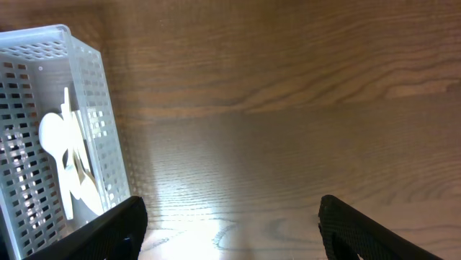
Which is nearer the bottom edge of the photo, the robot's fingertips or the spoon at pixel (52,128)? The robot's fingertips are nearer the bottom of the photo than the spoon at pixel (52,128).
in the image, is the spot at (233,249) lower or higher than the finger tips The spot at (233,249) is lower in the image.
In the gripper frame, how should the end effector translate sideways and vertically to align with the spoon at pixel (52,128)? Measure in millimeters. Shift 262 millimeters left and 71 millimeters down.
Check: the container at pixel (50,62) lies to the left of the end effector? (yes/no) yes
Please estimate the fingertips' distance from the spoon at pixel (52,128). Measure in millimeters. The gap is 361 millimeters.
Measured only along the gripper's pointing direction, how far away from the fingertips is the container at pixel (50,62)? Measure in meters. About 0.276 meters, forward only.
